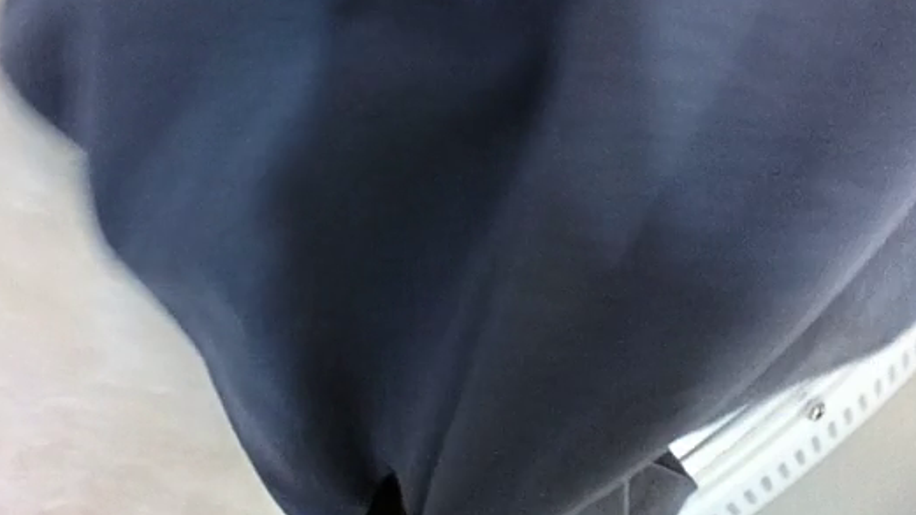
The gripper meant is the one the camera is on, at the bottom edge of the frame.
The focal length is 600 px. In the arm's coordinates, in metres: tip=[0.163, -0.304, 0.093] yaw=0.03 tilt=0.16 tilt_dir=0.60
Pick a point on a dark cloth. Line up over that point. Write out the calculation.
Dark cloth: at (530, 122)
Spot straight below the gripper: (390, 262)
Error right in the picture: about 0.035 m
Error up in the picture: about 0.047 m
Picture right, in the arm's axes = (cos(yaw), sin(yaw)) = (cos(0.03), sin(0.03)) = (1.000, 0.030)
Picture up, in the arm's axes = (-sin(yaw), cos(yaw)) = (-0.030, 1.000)
Move = error right * picture right + error up * picture up = 0.035 * (1.000, 0.030) + 0.047 * (-0.030, 1.000) = (0.034, 0.048) m
Goal = tip + move = (0.163, -0.304) + (0.034, 0.048) = (0.197, -0.256) m
Length of the move = sqrt(0.034^2 + 0.048^2) = 0.059 m
Lined up to begin with (within 0.02 m)? 0.059 >= 0.02, so no
